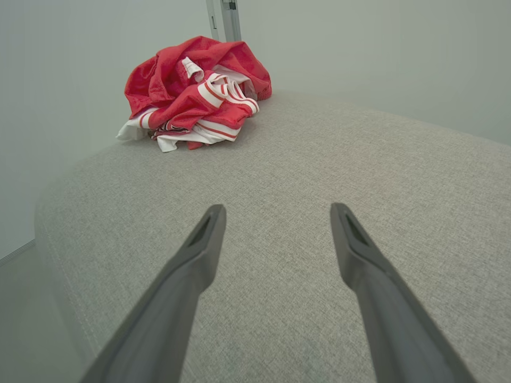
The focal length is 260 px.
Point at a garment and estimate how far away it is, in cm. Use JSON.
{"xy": [196, 88], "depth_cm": 32.7}
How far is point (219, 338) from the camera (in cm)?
17.9
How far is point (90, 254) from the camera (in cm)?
25.8
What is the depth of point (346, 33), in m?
0.687
